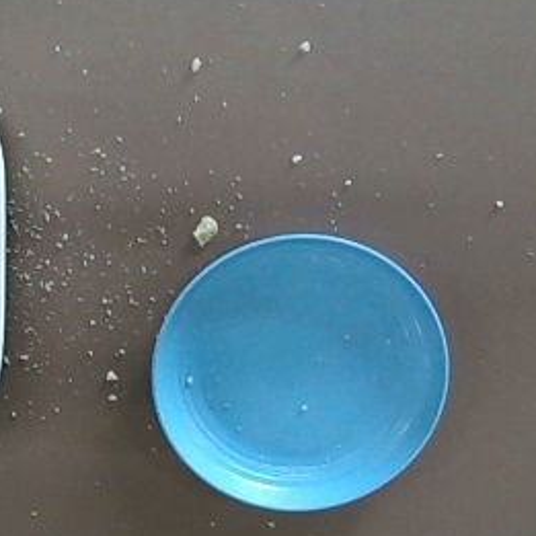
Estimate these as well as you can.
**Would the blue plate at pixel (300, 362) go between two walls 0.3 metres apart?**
yes

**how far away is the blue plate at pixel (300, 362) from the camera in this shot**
0.544 metres

